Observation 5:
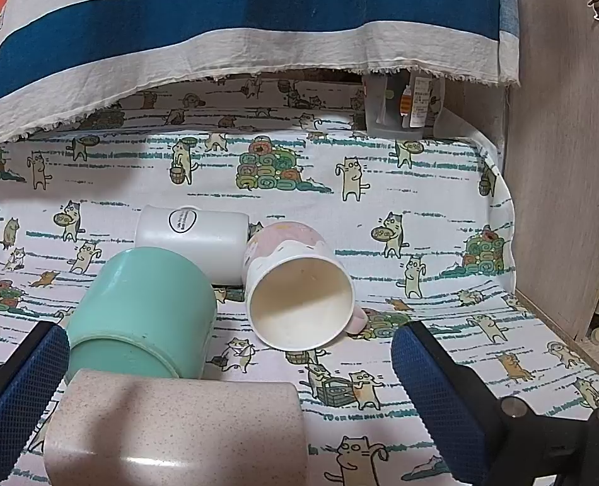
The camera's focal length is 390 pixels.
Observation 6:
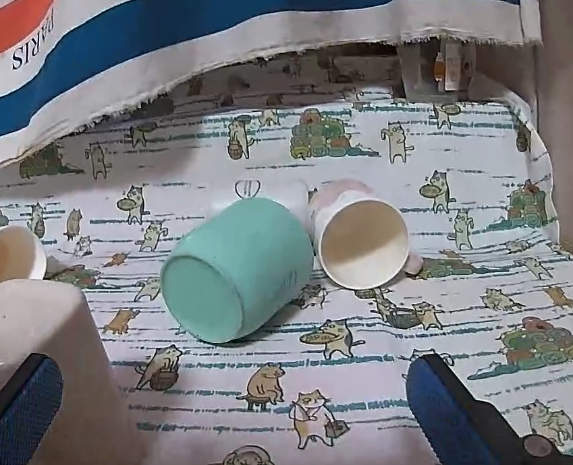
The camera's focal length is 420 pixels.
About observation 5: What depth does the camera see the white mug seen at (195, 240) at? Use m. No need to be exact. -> The white mug seen at (195, 240) lies at roughly 0.36 m from the camera.
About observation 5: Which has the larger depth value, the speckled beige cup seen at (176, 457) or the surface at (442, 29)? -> Seen from the camera, of the speckled beige cup seen at (176, 457) and the surface at (442, 29) the further one is the surface at (442, 29).
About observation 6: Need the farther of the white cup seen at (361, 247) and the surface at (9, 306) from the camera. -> Comparing the white cup seen at (361, 247) with the surface at (9, 306), the object at greater depth is the white cup seen at (361, 247).
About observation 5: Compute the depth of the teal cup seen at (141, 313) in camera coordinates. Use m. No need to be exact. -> The teal cup seen at (141, 313) has a depth from the camera of 0.19 m.
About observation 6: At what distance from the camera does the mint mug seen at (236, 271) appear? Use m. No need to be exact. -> Looking through the camera, the mint mug seen at (236, 271) is about 0.26 m away.
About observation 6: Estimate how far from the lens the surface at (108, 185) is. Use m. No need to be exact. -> The surface at (108, 185) appears at a camera distance of 0.52 m.
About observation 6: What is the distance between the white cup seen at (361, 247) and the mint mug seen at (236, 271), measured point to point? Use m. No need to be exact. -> The direct distance between the white cup seen at (361, 247) and the mint mug seen at (236, 271) works out to 0.16 m.
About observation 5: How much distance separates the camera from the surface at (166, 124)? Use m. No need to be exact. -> The range from the camera to the surface at (166, 124) is 0.47 m.
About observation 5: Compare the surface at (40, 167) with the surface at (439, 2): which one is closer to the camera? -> Of the surface at (40, 167) and the surface at (439, 2), the one in front from the camera's view is the surface at (439, 2).
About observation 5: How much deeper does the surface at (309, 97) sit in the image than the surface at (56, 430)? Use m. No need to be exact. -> Measured from the camera, the surface at (309, 97) sits behind the surface at (56, 430) by 0.44 m.
